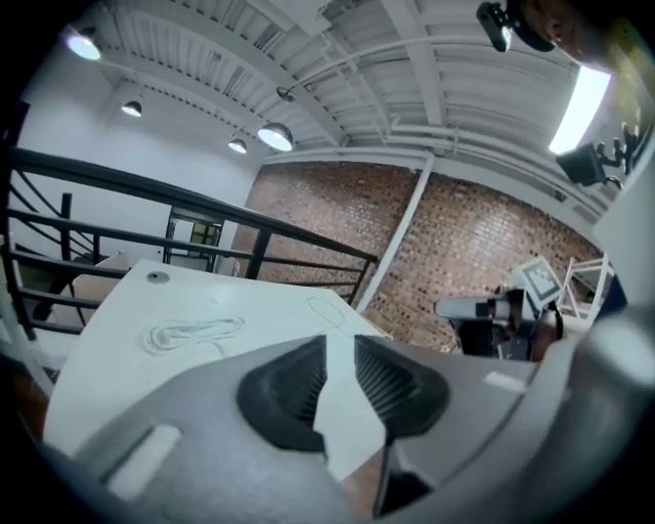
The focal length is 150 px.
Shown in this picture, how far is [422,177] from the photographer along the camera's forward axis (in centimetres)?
162.0

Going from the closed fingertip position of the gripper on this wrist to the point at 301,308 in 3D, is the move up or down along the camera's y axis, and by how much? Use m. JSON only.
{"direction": "down", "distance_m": 0.116}

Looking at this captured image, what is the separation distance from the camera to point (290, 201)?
10.752 ft

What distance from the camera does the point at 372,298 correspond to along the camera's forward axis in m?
1.86

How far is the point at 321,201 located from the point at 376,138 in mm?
1517

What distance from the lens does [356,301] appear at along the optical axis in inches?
80.82

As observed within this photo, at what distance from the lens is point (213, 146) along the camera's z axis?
128.10 inches

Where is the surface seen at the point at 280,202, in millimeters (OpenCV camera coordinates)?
(-1272, -1391, 3498)

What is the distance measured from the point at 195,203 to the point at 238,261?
4.51 m

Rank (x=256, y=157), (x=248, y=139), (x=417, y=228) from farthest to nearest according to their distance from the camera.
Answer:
(x=256, y=157) > (x=248, y=139) > (x=417, y=228)

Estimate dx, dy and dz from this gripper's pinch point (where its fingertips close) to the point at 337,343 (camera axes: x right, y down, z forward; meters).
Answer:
(0.003, 0.184, 0.292)

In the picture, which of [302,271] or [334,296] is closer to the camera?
[334,296]

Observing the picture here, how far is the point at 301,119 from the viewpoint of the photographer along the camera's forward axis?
245.6 cm

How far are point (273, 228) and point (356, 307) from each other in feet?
5.34

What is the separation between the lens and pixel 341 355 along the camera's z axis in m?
0.36

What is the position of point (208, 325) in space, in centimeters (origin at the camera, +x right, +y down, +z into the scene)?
(-25.8, 13.8, 25.1)

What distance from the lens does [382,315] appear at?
1.86m

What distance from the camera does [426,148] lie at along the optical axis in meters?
1.72

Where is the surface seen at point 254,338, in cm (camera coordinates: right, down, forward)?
(-17.4, 17.4, 29.5)

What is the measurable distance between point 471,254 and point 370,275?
1.23 m

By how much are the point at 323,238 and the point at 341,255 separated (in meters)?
1.22

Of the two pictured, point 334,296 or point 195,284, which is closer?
point 195,284

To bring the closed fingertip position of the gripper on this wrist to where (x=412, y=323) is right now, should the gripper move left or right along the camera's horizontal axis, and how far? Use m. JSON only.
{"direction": "right", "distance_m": 0.935}

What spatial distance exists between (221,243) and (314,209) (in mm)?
4135

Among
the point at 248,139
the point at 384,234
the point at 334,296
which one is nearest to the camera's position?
the point at 334,296

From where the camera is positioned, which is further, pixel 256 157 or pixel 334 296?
pixel 256 157

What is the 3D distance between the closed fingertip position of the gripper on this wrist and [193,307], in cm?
37.9
